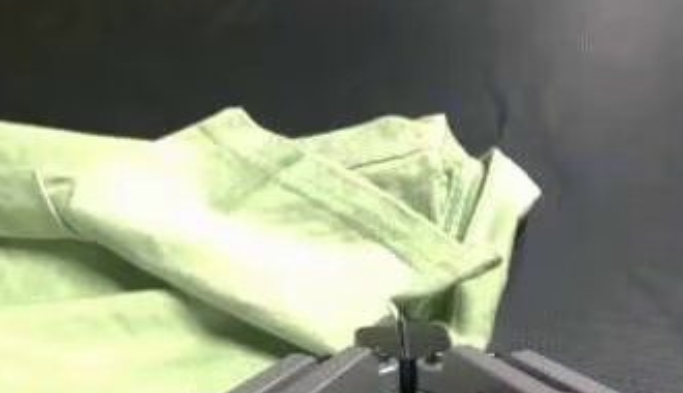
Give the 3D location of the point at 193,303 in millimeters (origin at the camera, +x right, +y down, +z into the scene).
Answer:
(-58, 42, 273)

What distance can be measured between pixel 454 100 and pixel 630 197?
10.7cm

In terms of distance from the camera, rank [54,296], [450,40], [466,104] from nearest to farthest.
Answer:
[54,296], [466,104], [450,40]

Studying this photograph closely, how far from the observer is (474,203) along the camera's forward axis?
0.956 feet

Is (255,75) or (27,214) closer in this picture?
(27,214)

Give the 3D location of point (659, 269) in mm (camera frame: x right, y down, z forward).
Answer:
(133, 31, 280)

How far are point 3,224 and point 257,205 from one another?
0.109 metres

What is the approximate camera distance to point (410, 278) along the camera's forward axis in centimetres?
26.2

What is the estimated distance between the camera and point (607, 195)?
12.29 inches

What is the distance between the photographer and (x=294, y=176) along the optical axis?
0.953 feet

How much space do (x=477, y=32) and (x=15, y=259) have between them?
284mm

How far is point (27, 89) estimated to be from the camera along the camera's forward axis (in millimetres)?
398

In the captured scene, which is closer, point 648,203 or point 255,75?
point 648,203

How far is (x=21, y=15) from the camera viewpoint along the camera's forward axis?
0.459 metres

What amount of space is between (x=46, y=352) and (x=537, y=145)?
0.239 m

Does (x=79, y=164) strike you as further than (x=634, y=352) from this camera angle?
Yes

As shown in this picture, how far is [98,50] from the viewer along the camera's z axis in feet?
1.387

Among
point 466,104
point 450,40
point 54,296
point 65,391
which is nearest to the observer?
point 65,391

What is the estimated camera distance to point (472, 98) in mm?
369

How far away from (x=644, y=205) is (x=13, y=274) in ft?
0.914

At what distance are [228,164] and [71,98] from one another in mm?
144

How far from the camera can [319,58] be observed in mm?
404

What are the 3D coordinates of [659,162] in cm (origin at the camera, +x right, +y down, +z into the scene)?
(15.6, -1.7, 32.6)
